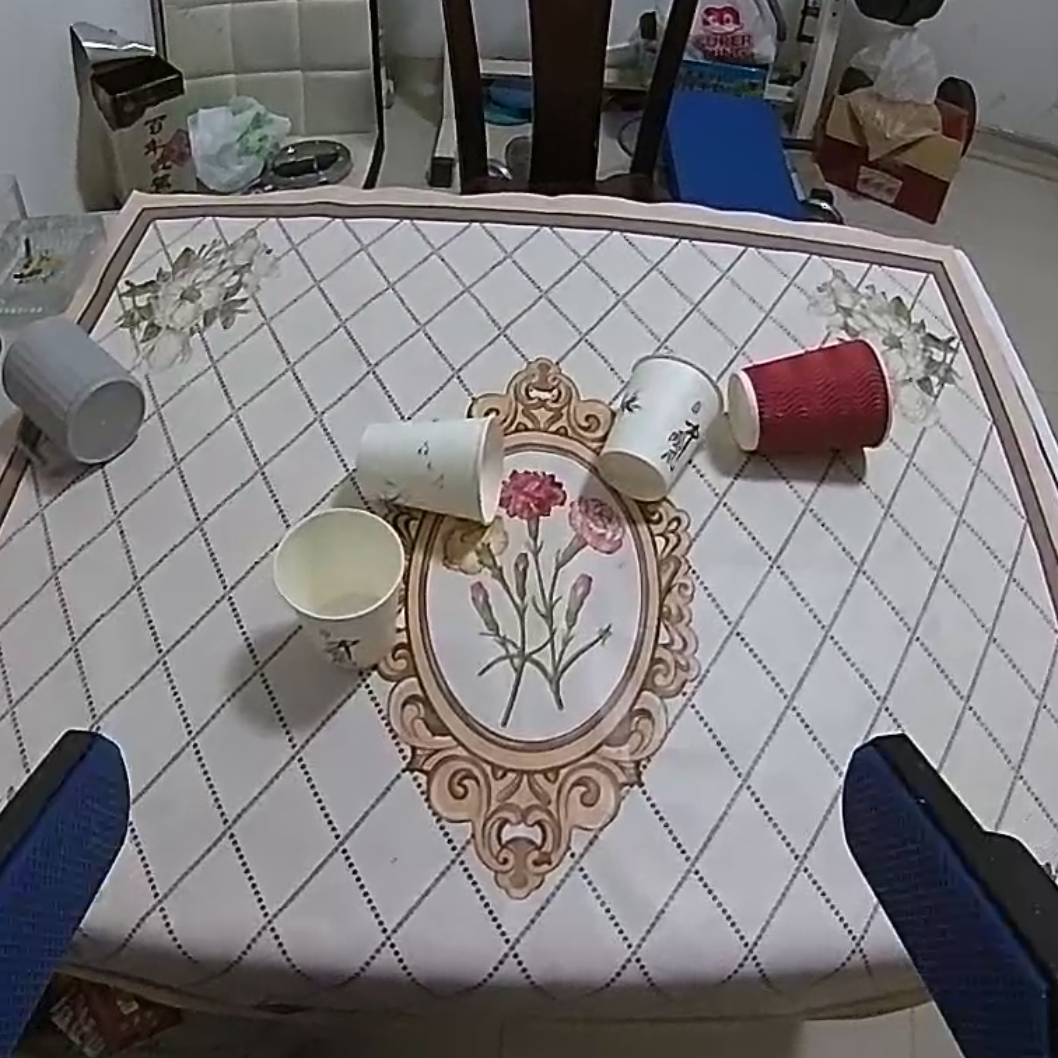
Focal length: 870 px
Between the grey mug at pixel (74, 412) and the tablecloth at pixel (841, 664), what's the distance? Measured in 3D, the distance from the grey mug at pixel (74, 412) to the tablecloth at pixel (841, 664) is 565 mm.
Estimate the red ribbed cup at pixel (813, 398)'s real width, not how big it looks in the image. Side to side, the width of the red ribbed cup at pixel (813, 398) is about 79 mm.
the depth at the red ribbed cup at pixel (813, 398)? The red ribbed cup at pixel (813, 398) appears at a camera distance of 595 mm.
